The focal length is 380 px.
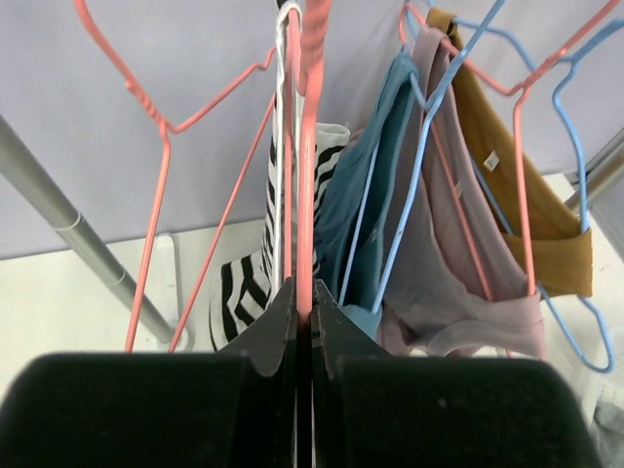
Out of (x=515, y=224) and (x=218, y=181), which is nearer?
(x=515, y=224)

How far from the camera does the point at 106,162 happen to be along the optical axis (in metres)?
0.503

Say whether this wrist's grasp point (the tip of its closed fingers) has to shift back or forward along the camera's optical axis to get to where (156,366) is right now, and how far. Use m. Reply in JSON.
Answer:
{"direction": "back", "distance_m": 0.116}

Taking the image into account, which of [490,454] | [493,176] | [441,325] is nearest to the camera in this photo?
[490,454]

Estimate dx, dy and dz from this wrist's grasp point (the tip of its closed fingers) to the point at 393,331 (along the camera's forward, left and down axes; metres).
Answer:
(0.408, -0.119, 0.119)

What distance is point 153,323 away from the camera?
1.550 feet

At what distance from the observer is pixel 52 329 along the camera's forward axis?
58.6cm

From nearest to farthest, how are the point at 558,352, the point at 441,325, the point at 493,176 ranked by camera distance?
the point at 493,176
the point at 441,325
the point at 558,352

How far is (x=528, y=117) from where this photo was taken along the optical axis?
618 millimetres

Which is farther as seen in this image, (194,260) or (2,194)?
(194,260)

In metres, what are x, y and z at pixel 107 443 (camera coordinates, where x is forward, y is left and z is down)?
(0.030, 0.016, 0.016)

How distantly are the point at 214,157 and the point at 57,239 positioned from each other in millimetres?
321

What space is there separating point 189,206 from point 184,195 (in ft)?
0.102

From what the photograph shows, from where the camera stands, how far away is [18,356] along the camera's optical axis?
0.564 meters

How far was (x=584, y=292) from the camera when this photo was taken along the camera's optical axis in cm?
27.4

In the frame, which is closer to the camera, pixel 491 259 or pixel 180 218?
pixel 491 259

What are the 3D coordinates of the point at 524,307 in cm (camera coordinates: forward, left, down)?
(26.7, -14.9, 5.0)

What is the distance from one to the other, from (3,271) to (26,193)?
20.69 inches

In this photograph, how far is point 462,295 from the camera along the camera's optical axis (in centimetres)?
33.1

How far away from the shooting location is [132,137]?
1.570 feet

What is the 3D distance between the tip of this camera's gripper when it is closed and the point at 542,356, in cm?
20.9

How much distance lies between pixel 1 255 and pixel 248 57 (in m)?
0.555

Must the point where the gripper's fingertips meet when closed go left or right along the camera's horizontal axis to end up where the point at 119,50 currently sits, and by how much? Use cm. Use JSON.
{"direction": "left", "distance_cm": 19.5}

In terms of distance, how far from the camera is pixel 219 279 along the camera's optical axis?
626mm

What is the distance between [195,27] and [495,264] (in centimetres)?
36.0

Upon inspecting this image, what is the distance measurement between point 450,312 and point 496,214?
0.102 m

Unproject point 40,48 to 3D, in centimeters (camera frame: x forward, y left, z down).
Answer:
(36.5, 26.5, -18.4)
